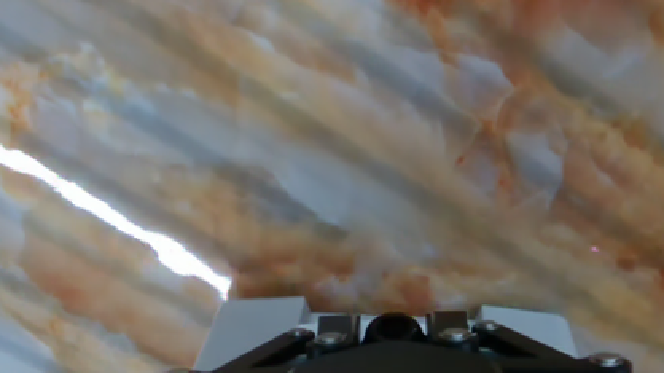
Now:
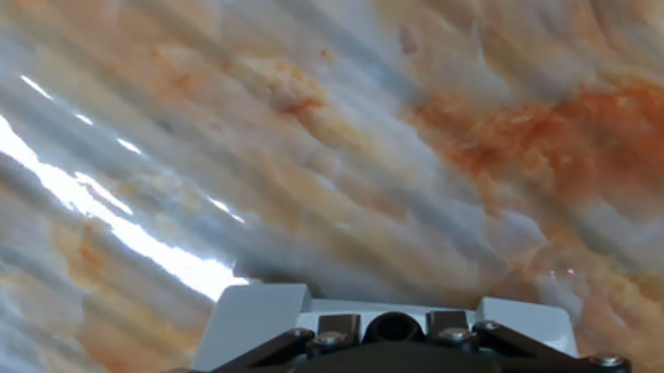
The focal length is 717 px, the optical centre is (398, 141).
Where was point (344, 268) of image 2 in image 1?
[295, 147]
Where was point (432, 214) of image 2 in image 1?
[381, 67]
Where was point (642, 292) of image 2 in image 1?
[627, 139]
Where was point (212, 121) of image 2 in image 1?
out of view
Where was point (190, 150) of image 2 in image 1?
[108, 17]
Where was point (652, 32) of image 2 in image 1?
out of view
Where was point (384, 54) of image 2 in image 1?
out of view
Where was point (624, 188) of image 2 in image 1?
[590, 9]
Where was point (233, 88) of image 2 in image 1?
out of view
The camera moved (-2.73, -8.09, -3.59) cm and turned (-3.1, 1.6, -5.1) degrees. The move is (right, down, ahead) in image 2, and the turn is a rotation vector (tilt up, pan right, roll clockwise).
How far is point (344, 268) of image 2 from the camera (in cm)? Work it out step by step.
Match in image 1: (295, 147)
Lens distortion: small
Without the rotation = (295, 147) rotated by (3.1, -1.6, 5.1) degrees = (276, 98)
Disparity in y = 98 - 268 = -170 px
Pixels from centre = 98 - 141 = -43 px
Depth = (focal length * move down - pixels from centre * move ahead) / disparity = (717 * (-8.09) - (-43) * (-3.59)) / (-170) = (-5800.53 - 154.37) / (-170) = -5954.9 / (-170) = 35.0 cm
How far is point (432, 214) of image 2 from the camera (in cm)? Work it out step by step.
Match in image 1: (381, 67)
Lens distortion: small
Without the rotation = (381, 67) rotated by (3.1, -1.6, 5.1) degrees = (369, 25)
Disparity in y = 25 - 214 = -189 px
Pixels from centre = 25 - 141 = -116 px
Depth = (focal length * move down - pixels from centre * move ahead) / disparity = (717 * (-8.09) - (-116) * (-3.59)) / (-189) = (-5800.53 - 416.44) / (-189) = -6216.97 / (-189) = 32.9 cm
